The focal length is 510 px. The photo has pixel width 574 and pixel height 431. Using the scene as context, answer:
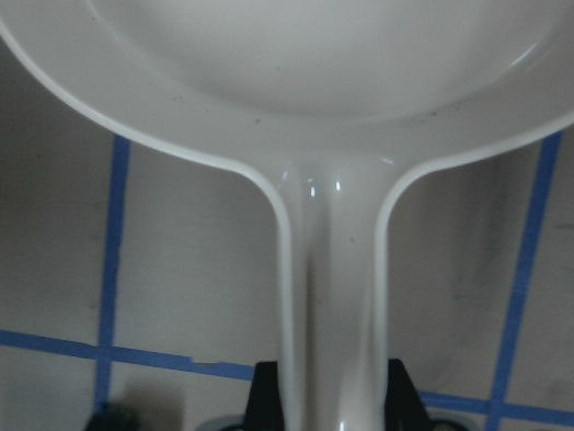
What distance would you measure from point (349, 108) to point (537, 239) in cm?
17.2

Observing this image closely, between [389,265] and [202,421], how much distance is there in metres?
0.153

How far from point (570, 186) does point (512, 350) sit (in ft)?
0.340

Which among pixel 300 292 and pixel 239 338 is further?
pixel 239 338

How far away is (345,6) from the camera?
192 mm

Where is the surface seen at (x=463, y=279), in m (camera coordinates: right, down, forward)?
(0.106, 0.038, 0.303)

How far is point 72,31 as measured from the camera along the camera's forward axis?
0.170 metres

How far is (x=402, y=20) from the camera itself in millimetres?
191

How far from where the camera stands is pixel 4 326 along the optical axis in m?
0.317

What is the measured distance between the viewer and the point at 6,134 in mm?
298

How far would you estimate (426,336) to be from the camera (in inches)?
12.19

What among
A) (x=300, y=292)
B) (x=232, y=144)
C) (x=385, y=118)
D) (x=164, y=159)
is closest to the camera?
(x=300, y=292)

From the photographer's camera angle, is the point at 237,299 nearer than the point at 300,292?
No

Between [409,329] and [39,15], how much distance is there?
251 mm

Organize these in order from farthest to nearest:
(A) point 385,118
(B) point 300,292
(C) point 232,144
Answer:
1. (A) point 385,118
2. (C) point 232,144
3. (B) point 300,292

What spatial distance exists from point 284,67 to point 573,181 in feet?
0.645

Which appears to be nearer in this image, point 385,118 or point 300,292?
point 300,292

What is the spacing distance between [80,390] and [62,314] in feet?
0.167

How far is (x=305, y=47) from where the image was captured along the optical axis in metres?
0.194

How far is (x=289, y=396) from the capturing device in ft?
0.449

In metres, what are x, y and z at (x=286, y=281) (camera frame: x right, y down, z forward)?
(0.000, 0.018, 0.142)

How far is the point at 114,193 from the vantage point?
0.988ft

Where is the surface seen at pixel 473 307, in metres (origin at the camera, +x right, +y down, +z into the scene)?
(0.112, 0.055, 0.306)
